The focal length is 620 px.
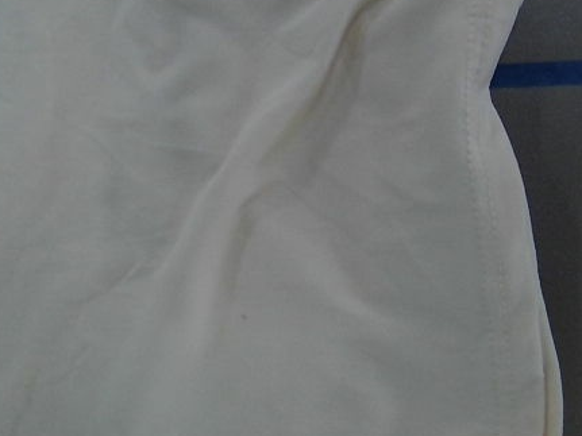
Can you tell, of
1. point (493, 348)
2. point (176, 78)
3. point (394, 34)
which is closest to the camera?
point (493, 348)

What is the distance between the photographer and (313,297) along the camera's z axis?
264 mm

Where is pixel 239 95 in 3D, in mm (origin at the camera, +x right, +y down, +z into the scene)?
(-23, -55, 280)

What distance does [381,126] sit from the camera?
0.26m

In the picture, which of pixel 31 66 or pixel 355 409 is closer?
pixel 355 409

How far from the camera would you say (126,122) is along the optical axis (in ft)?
0.96

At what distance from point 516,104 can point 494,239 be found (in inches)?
2.33

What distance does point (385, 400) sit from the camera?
25.1 centimetres

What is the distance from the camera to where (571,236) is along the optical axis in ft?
0.81

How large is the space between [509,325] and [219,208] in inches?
5.11

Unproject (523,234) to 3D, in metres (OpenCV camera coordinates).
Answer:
(0.087, 0.006, 0.236)

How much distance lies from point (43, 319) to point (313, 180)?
0.475 feet

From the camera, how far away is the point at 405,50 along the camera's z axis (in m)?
0.26

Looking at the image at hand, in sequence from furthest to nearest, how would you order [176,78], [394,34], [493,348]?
[176,78], [394,34], [493,348]

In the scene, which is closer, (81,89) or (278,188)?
(278,188)

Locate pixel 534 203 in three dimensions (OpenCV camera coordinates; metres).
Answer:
(0.098, -0.006, 0.252)

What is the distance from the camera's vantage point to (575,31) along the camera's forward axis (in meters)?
0.25

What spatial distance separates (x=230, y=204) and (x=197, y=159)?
27 millimetres

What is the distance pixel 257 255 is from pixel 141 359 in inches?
2.83

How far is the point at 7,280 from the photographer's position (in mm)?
299

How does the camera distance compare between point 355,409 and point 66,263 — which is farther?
point 66,263

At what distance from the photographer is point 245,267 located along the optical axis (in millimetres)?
274

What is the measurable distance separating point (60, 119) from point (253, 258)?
11.6cm
